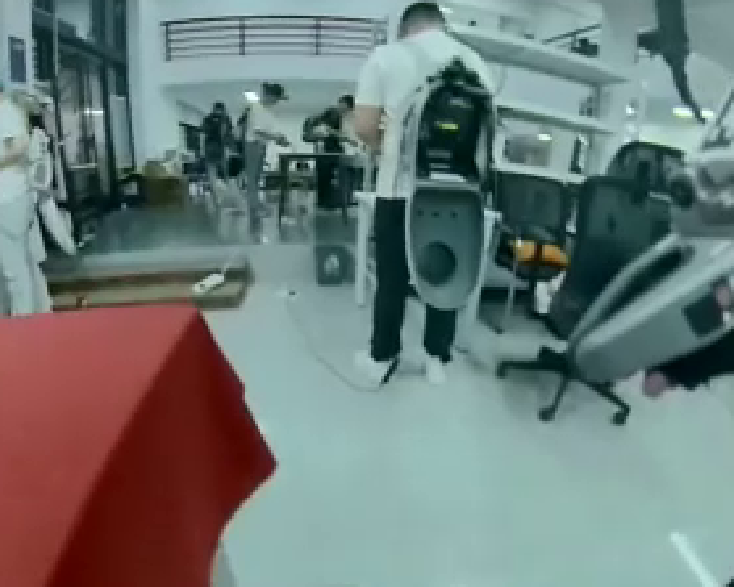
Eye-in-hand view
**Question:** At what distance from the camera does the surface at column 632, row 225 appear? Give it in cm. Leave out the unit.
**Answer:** 127.6

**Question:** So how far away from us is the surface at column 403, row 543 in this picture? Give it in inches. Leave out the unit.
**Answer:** 37.9

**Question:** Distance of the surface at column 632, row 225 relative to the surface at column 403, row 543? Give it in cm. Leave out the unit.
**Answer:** 129.4

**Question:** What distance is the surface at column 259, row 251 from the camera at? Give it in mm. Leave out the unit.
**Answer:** 3207

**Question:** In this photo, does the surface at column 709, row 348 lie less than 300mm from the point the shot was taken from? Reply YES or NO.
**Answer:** YES

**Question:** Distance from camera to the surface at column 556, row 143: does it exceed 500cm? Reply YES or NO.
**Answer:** NO

